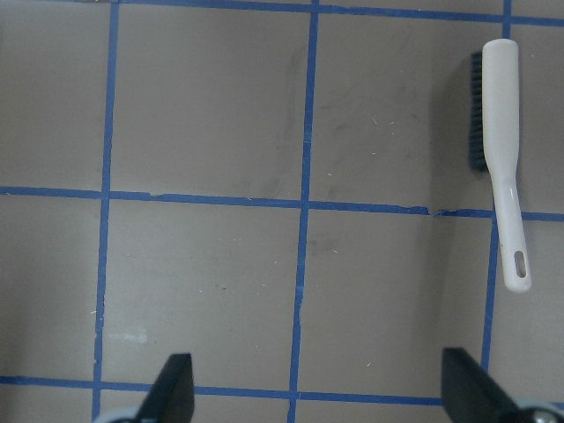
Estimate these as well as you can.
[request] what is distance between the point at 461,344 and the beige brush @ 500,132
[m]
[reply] ~0.260 m
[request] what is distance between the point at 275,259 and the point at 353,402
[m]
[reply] ~0.205 m
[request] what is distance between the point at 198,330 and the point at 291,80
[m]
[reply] ~0.328 m
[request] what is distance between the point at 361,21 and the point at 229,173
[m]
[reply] ~0.243 m
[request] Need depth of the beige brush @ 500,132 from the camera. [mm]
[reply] ~448 mm
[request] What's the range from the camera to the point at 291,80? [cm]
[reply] ~49.6 cm
